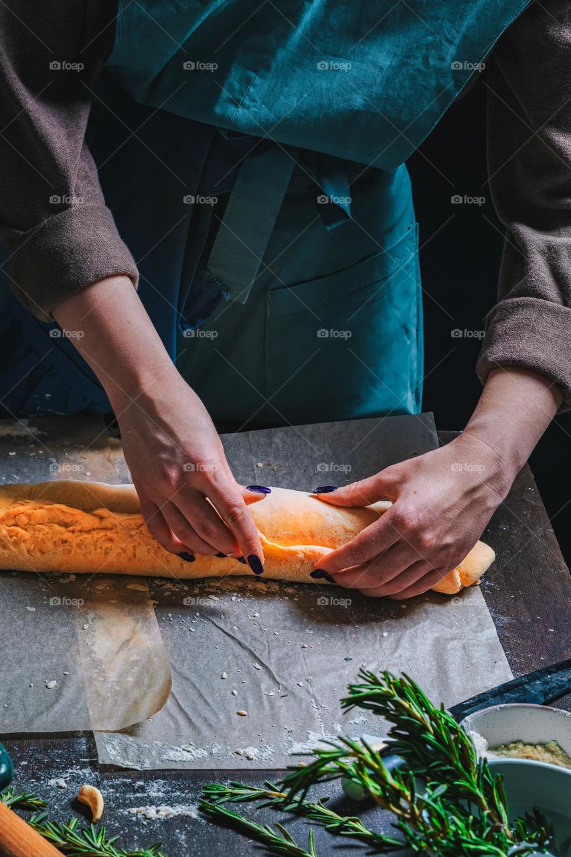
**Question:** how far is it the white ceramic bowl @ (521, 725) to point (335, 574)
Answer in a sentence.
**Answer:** Point (335, 574) lies at a distance from the white ceramic bowl @ (521, 725) of about 23.3cm.

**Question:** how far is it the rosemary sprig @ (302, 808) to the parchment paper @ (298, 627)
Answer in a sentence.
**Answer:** The parchment paper @ (298, 627) lies at a distance from the rosemary sprig @ (302, 808) of about 18.8cm.

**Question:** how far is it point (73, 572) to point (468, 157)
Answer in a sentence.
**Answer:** Point (468, 157) lies at a distance from point (73, 572) of about 71.2cm.

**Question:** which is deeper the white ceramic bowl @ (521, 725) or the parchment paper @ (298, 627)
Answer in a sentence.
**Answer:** Of the white ceramic bowl @ (521, 725) and the parchment paper @ (298, 627), the one sitting further away is the parchment paper.

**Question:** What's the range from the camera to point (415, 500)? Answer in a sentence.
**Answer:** Measured from the camera, point (415, 500) is 93.6cm away.

